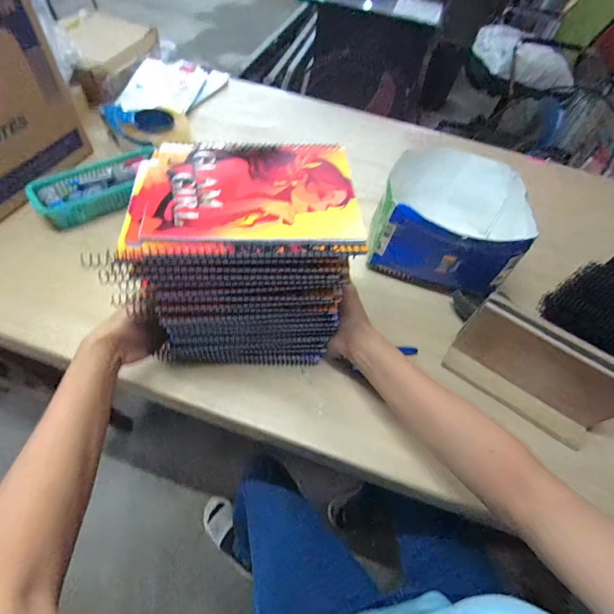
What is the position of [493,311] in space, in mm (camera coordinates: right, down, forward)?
(240, 5, 456)

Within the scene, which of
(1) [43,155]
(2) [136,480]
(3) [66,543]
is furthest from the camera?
(2) [136,480]

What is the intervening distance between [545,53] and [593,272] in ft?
7.668

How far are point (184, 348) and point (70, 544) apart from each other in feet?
0.696

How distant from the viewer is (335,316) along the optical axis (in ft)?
1.371

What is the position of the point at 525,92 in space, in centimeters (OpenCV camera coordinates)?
(131.7, -129.3, 213.6)

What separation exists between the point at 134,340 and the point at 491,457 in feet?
1.275

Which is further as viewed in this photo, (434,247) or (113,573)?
(113,573)

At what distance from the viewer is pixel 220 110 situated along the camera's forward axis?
0.889 meters

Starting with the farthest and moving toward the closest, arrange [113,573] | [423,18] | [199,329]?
[423,18] > [113,573] > [199,329]

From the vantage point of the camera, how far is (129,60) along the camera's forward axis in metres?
0.901

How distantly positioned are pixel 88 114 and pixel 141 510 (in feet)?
3.854

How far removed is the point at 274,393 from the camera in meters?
0.479

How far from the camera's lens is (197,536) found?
3.740ft

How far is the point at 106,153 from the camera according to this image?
792 millimetres

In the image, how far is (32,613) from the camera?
0.232 metres

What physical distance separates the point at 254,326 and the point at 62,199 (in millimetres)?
467

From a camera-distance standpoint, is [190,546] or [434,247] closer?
[434,247]

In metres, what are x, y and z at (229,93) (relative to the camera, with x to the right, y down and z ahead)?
(-0.208, -0.569, 0.944)

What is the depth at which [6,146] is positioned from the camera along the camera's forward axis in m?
0.577

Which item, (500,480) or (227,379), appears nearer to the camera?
(500,480)

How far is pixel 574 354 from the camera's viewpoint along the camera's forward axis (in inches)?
16.64

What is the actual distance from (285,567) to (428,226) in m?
0.575
